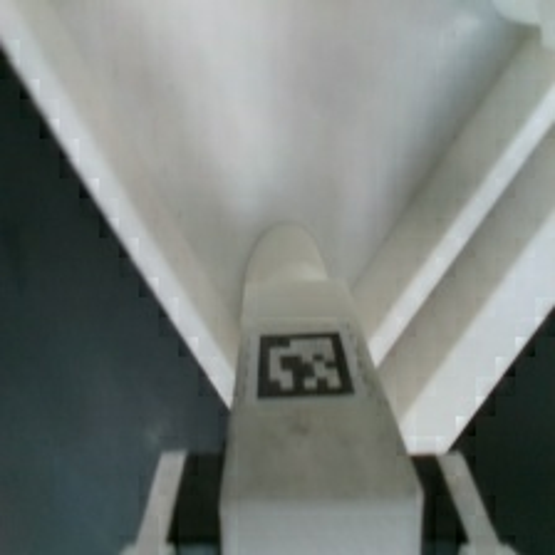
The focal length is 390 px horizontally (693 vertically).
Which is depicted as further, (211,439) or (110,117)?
(211,439)

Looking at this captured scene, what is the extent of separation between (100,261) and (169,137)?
1.50 inches

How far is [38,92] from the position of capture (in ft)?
0.341

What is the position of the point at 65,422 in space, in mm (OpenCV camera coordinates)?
(-86, 34, 157)

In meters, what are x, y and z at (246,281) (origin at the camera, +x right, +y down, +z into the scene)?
(-0.013, 0.002, 0.150)

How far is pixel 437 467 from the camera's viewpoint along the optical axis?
0.269ft

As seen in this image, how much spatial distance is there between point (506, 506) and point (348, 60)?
6.20 inches

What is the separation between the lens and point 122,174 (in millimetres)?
120

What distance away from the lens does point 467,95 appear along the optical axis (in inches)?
5.94

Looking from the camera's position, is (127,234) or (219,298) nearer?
(127,234)

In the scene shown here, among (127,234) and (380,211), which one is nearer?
(127,234)

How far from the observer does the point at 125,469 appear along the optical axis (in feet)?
0.543

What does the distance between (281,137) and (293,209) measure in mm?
16

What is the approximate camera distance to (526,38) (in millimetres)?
148

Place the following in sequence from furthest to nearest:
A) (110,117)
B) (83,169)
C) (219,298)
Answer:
(219,298) > (110,117) > (83,169)

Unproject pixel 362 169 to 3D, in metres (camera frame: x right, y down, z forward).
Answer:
(0.032, -0.023, 0.151)

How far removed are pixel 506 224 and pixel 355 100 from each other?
6.4 centimetres

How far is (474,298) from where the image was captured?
5.78 inches

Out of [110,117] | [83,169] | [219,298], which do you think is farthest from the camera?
[219,298]

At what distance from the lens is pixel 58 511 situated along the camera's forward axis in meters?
0.165

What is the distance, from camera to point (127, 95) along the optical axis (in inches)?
5.25

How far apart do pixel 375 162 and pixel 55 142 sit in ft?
0.379

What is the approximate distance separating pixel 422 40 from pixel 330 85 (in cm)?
3.5
